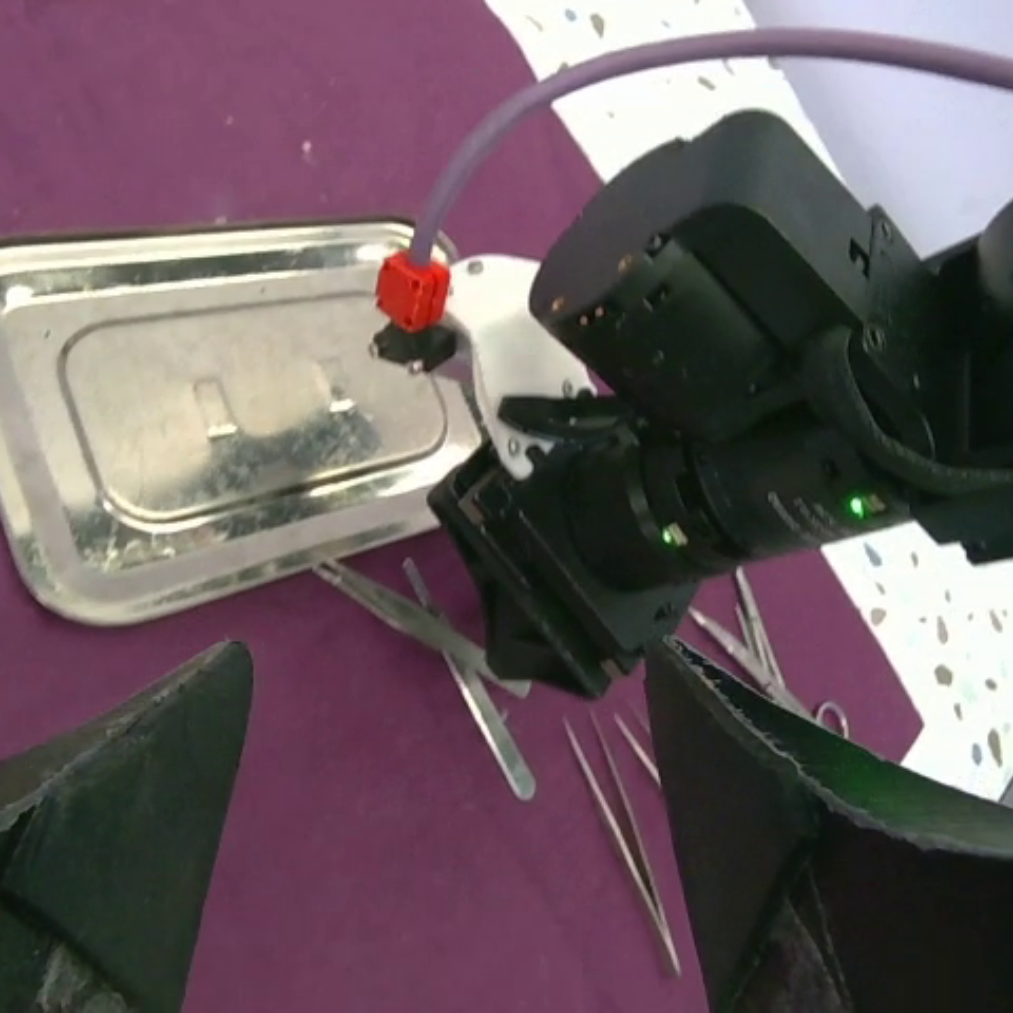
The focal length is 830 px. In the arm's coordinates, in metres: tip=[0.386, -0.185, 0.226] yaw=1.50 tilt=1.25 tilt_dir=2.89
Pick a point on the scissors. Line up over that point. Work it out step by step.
Scissors: pixel (750, 653)
Where the gripper would land: (212, 744)
Error right in the image ≈ 0.296 m
Error up in the image ≈ 0.063 m
Image right, in the arm's axes = (cos(yaw), sin(yaw)) = (cos(1.50), sin(1.50)) = (0.071, 0.997)
Image up, in the arm's axes = (-sin(yaw), cos(yaw)) = (-0.997, 0.071)
Move = error right · image right + error up · image up = 0.296 · (0.071, 0.997) + 0.063 · (-0.997, 0.071) = (-0.042, 0.300) m
Target = tip + move = (0.386, -0.185) + (-0.042, 0.300) = (0.344, 0.115) m
Distance to move = √((-0.042)² + 0.300²) = 0.303 m
Already lined up (within 0.02 m)? 0.303 ≥ 0.02, so no
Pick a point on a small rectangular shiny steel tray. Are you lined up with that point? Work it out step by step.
Small rectangular shiny steel tray: pixel (193, 431)
Where the gripper would land: (212, 744)
Error right in the image ≈ -0.023 m
Error up in the image ≈ 0.129 m
Image right, in the arm's axes = (cos(yaw), sin(yaw)) = (cos(1.50), sin(1.50)) = (0.071, 0.997)
Image up, in the arm's axes = (-sin(yaw), cos(yaw)) = (-0.997, 0.071)
Move = error right · image right + error up · image up = -0.023 · (0.071, 0.997) + 0.129 · (-0.997, 0.071) = (-0.130, -0.014) m
Target = tip + move = (0.386, -0.185) + (-0.130, -0.014) = (0.256, -0.199) m
Distance to move = √((-0.130)² + (-0.014)²) = 0.131 m
Lined up (within 0.02 m)? 0.131 ≥ 0.02, so no
